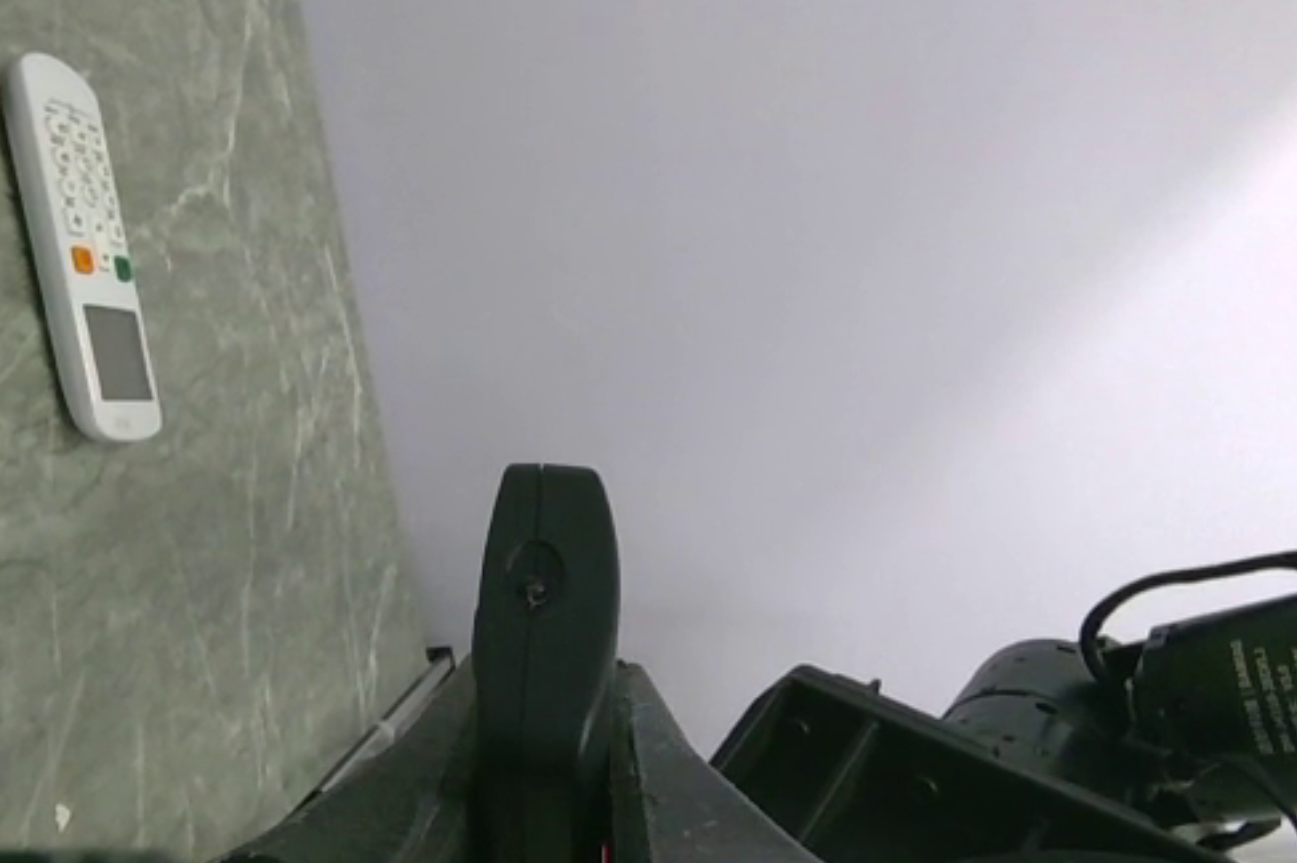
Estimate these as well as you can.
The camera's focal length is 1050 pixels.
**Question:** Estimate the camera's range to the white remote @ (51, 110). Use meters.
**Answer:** 0.382

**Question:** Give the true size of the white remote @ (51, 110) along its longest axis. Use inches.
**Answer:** 5.6

